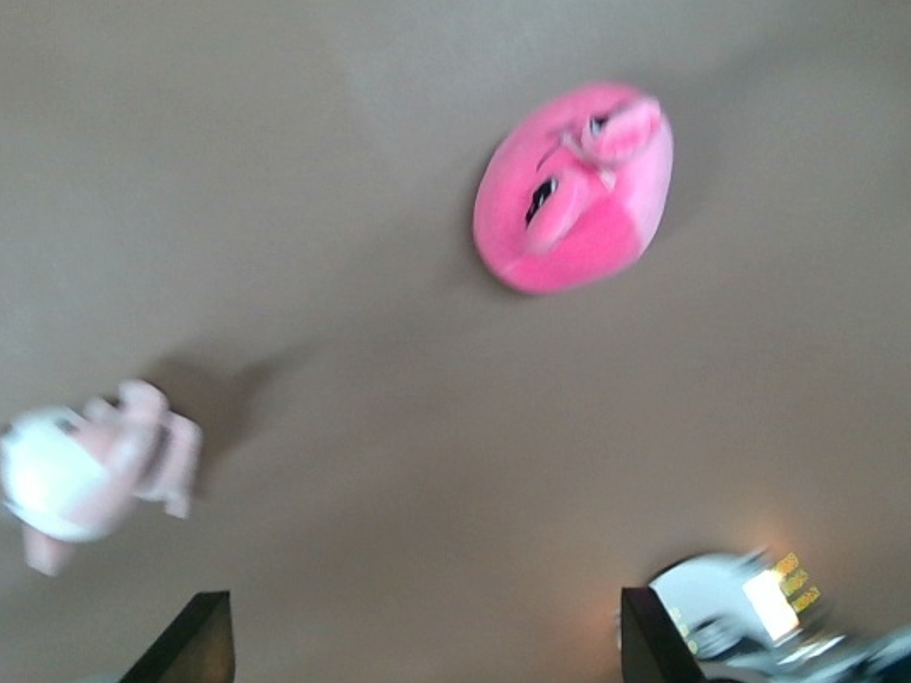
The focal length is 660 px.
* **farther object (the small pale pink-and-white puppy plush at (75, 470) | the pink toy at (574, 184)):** The small pale pink-and-white puppy plush
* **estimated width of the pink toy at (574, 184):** 18.4 cm
